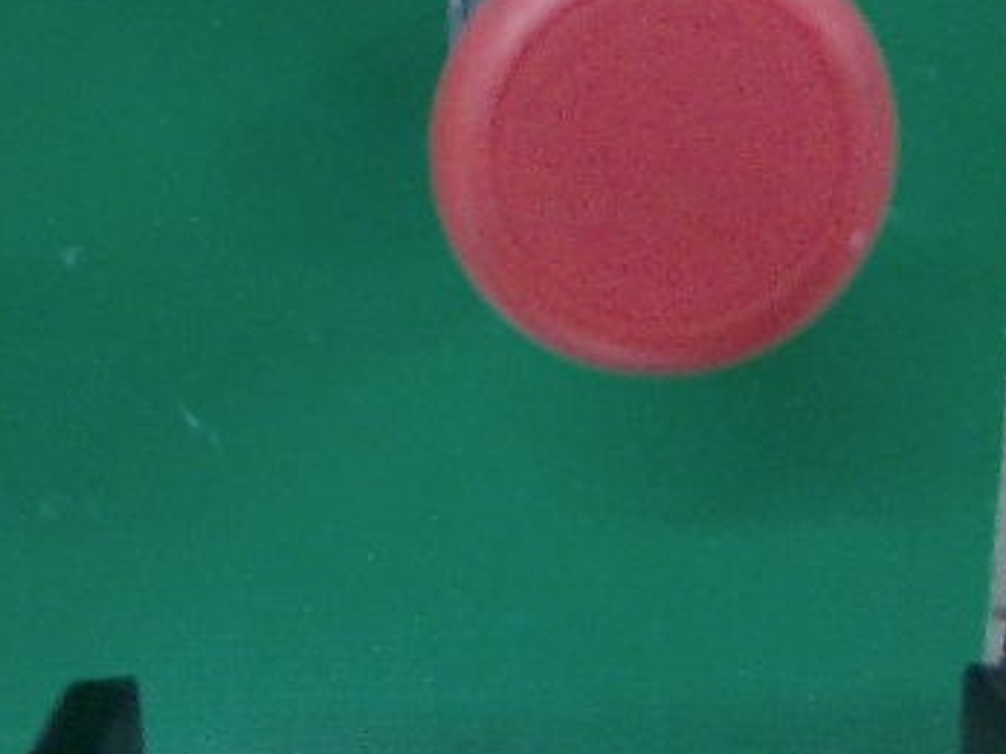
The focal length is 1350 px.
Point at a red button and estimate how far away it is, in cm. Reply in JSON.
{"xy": [665, 114], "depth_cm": 15.0}
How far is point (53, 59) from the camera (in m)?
0.18
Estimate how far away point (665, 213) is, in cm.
15.1
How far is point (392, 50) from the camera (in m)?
0.18
